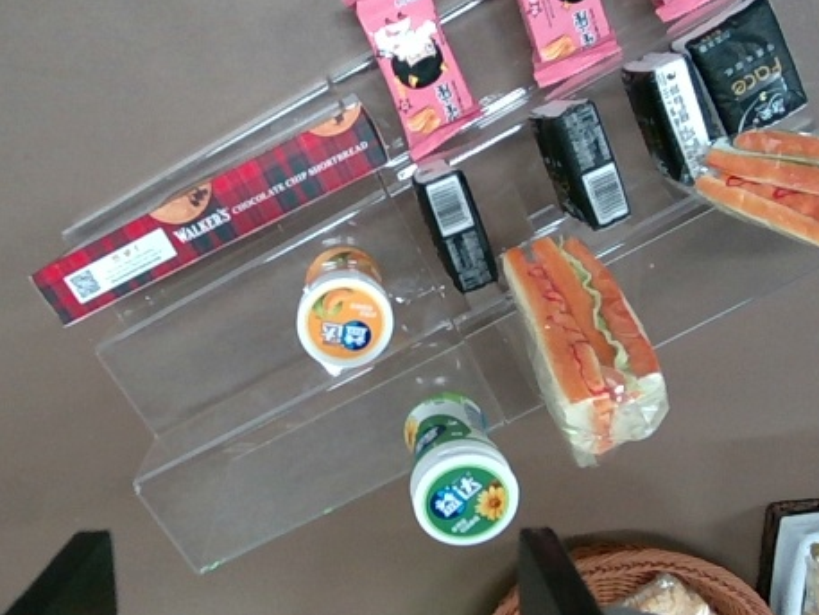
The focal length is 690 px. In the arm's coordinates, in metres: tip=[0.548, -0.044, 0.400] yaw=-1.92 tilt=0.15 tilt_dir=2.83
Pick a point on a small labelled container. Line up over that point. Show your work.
Small labelled container: at (344, 323)
Where the gripper would land: (347, 273)
Gap right in the picture ≈ -0.002 m
Gap up in the picture ≈ -0.026 m
Picture right, in the arm's axes = (cos(yaw), sin(yaw)) = (cos(-1.92), sin(-1.92)) = (-0.342, -0.940)
Picture up, in the arm's axes = (-sin(yaw), cos(yaw)) = (0.940, -0.342)
Move = gap right × picture right + gap up × picture up = -0.002 × (-0.342, -0.940) + (-0.026) × (0.940, -0.342) = (-0.024, 0.011) m
Target = tip + move = (0.548, -0.044) + (-0.024, 0.011) = (0.524, -0.033) m
Length of the move = √((-0.024)² + 0.011²) = 0.026 m
Lined up to begin with (within 0.02 m)? 0.026 ≥ 0.02, so no
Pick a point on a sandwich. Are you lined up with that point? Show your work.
Sandwich: at (592, 352)
Where the gripper would land: (347, 273)
Gap right in the picture ≈ 0.120 m
Gap up in the picture ≈ -0.025 m
Picture right, in the arm's axes = (cos(yaw), sin(yaw)) = (cos(-1.92), sin(-1.92)) = (-0.342, -0.940)
Picture up, in the arm's axes = (-sin(yaw), cos(yaw)) = (0.940, -0.342)
Move = gap right × picture right + gap up × picture up = 0.120 × (-0.342, -0.940) + (-0.025) × (0.940, -0.342) = (-0.065, -0.104) m
Target = tip + move = (0.548, -0.044) + (-0.065, -0.104) = (0.483, -0.148) m
Length of the move = √((-0.065)² + (-0.104)²) = 0.123 m
Lined up (within 0.02 m)? 0.123 ≥ 0.02, so no
